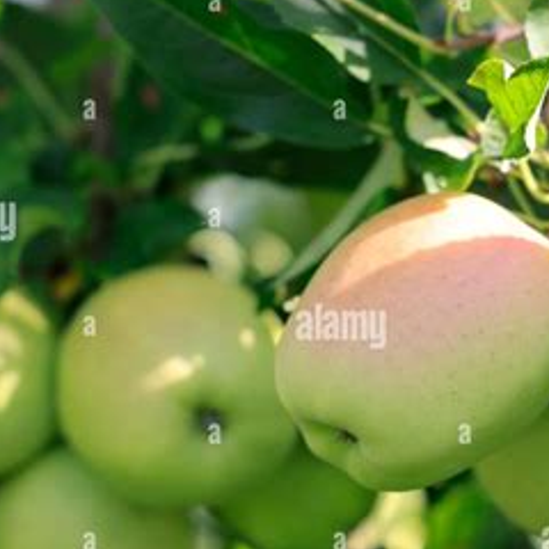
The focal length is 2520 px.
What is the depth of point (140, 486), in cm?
73.1
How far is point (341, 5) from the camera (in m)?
0.697
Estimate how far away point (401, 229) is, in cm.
62.7
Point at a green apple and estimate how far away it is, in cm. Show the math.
Position in the image: (428, 341)
Edges: (307, 444), (545, 239)
Apparent span = √((545 − 307)² + (444 − 239)²) = 314 px
Actual span ≈ 7.7 cm
Depth = focal length × actual span / apparent span = 2520 × 7.7 / 314 = 61.8 cm
